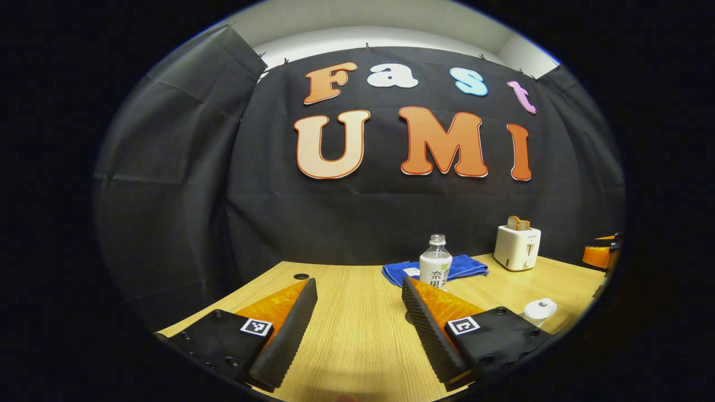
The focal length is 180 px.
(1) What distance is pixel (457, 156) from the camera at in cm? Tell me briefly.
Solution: 59.1 cm from the camera.
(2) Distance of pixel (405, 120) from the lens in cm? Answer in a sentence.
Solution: That's 60.0 cm.
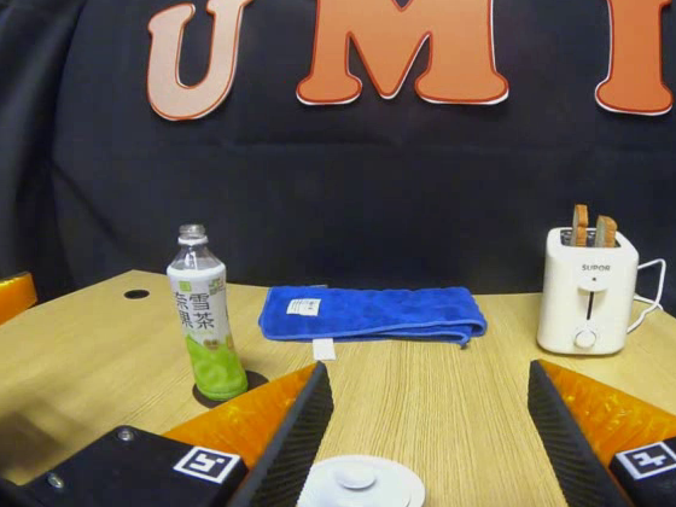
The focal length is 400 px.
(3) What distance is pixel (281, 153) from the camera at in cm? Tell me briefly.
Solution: 73.5 cm from the camera.
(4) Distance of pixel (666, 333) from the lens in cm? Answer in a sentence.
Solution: That's 45.7 cm.
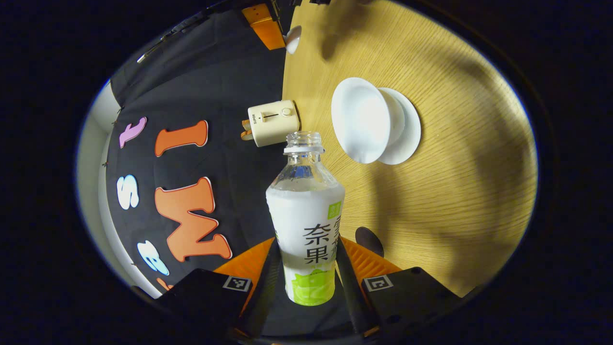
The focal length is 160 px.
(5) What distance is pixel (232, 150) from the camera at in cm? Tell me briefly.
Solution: 61.2 cm from the camera.
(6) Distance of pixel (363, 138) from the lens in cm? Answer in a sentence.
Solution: That's 16.1 cm.
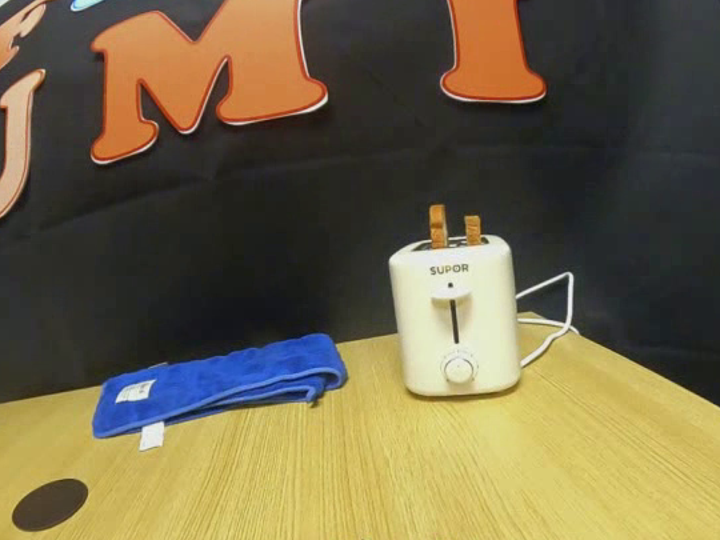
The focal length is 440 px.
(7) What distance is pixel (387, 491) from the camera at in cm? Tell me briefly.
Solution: 28.5 cm from the camera.
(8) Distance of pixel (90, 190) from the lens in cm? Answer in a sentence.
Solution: That's 61.6 cm.
